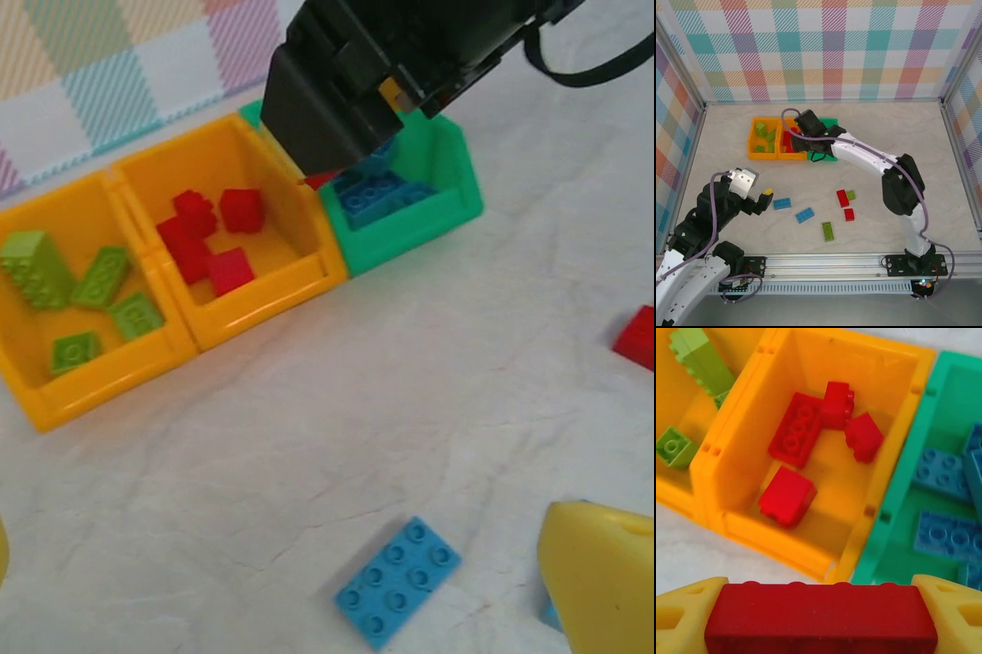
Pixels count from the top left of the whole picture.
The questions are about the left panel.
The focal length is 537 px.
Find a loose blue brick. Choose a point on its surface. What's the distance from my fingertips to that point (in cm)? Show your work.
Where the fingertips would meet: at (271, 530), depth: about 9.3 cm
Loose blue brick: at (398, 580), depth: about 27.1 cm
Forward = object depth - fingertip depth = 27.1 - 9.3 = 17.8 cm
Right of the fingertips: about 6.6 cm
Down from the fingertips: about 9.4 cm
Total distance = sqrt(forward^2 + right^2 + down^2) = sqrt(17.8^2 + 6.6^2 + 9.4^2) = 21.2 cm
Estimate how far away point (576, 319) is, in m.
0.369
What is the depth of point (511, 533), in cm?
29.4
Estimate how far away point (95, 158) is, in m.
0.621
